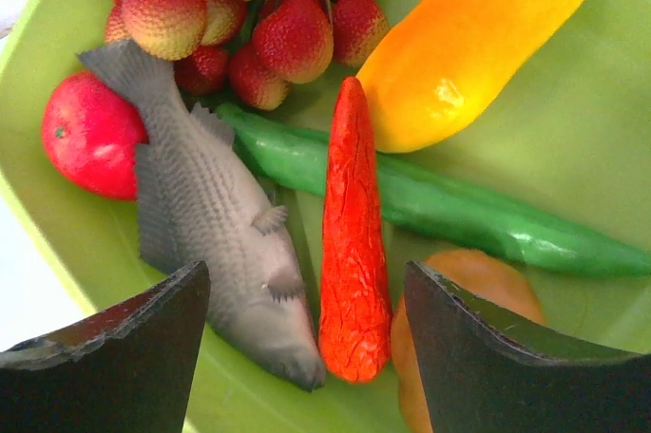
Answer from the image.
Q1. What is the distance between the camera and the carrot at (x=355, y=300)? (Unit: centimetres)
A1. 19.1

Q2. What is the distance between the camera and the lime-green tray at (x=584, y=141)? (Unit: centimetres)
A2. 20.1

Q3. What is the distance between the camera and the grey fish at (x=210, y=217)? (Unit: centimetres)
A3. 20.9

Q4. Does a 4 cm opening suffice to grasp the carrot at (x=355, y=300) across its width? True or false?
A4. True.

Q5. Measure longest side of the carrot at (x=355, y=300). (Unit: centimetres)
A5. 13.9

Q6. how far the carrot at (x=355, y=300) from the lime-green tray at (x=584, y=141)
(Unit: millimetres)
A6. 139

